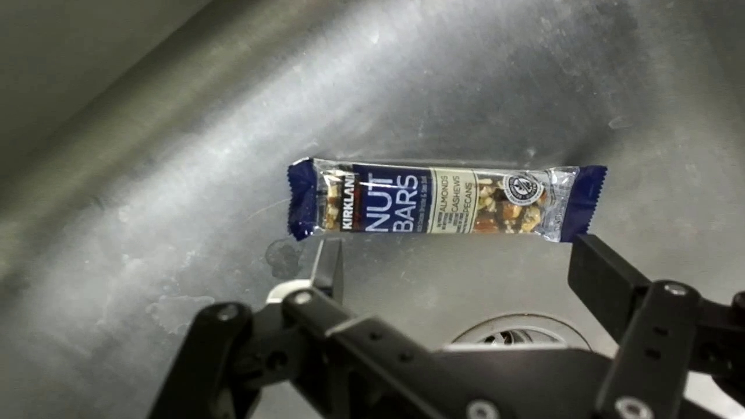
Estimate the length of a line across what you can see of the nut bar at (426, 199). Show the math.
Actual size ≈ 16.1 cm
Endpoints: (291, 198), (596, 201)
Apparent size = √((596 - 291)² + (201 - 198)²) = 305 px
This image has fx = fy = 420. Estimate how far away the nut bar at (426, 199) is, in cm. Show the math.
Depth = focal length · actual size / apparent size = 420 · 16.1 / 305 = 22.2 cm
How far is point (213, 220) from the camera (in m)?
0.226
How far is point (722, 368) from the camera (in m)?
0.109
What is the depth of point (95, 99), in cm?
19.9
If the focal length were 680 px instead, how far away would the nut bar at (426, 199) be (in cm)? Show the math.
Depth = focal length · actual size / apparent size = 680 · 16.1 / 305 = 35.9 cm
